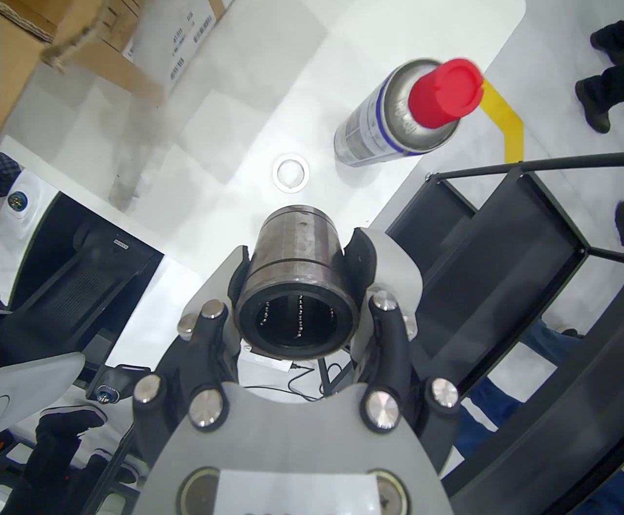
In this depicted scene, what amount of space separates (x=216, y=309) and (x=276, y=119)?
0.899 feet

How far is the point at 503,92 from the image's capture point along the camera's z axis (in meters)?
0.804

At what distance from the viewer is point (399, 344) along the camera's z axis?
0.072m

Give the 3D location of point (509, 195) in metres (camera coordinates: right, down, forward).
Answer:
(0.494, -0.123, 0.526)

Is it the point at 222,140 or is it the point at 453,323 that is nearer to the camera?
the point at 222,140

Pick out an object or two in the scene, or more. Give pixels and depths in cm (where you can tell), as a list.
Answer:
- dark metal cylinder (295, 287): 8.8 cm
- small white ring (290, 171)
- spray can (395, 127): 15.2 cm

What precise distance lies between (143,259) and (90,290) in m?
0.156

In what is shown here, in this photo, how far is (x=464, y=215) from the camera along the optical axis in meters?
0.857

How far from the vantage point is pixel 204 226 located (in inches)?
12.73

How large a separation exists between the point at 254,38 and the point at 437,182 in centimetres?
76.3

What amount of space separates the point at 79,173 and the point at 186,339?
35.3 centimetres

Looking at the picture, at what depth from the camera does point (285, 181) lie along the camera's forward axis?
1.021 ft

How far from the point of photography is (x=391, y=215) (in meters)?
0.892

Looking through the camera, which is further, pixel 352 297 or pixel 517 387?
pixel 517 387

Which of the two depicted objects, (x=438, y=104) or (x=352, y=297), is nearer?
(x=352, y=297)

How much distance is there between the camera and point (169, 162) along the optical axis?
0.971 ft

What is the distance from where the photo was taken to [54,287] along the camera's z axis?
0.573 meters

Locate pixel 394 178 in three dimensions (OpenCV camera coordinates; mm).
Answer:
(124, -94, 319)
